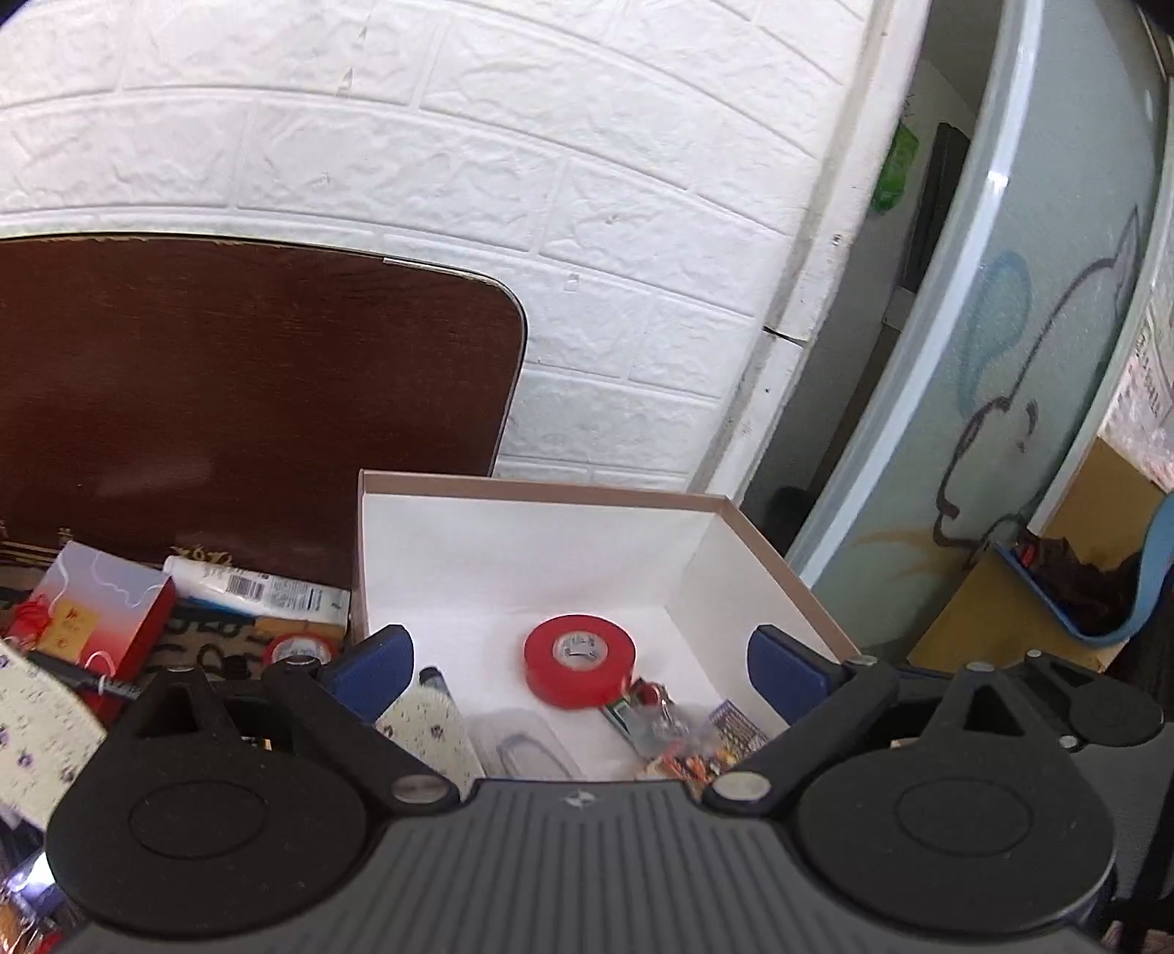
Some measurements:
A crop window starts centred on the image; to move it farther from the white tube, should it slide right or left? Answer in JSON. -> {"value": "right"}
Which way should the brown board seen at (193, 392) slide to get farther from the centre of the photo, right or left? Answer in JSON. -> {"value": "left"}
Suppose the white tube slid a tiny bit left within the picture. Would its on-screen distance from the red tape roll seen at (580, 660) grow? Answer in JSON. -> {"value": "yes"}
